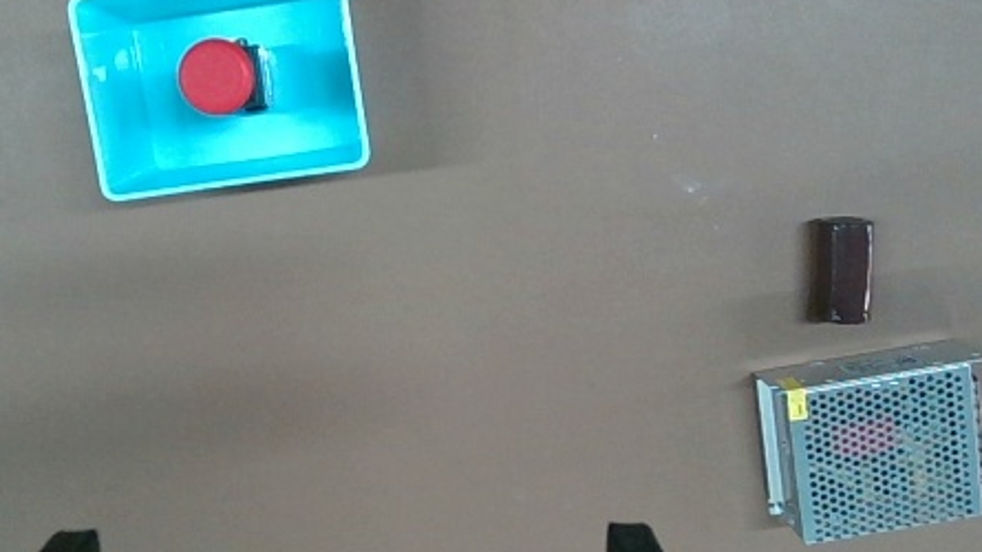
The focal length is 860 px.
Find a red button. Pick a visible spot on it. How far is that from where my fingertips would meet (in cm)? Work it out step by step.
Where the fingertips would meet: at (359, 547), depth ~ 16.4 cm
Red button: at (217, 80), depth ~ 43.4 cm
Forward = object depth - fingertip depth = 43.4 - 16.4 = 27.0 cm
Right of the fingertips ~ -8.9 cm
Down from the fingertips ~ -13.5 cm
Straight-line distance = sqrt(forward**2 + right**2 + down**2) = sqrt(27.0**2 + (-8.9)**2 + (-13.5)**2) = 31.5 cm
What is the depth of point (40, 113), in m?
0.52
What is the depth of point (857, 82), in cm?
50.9
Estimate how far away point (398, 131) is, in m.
0.52
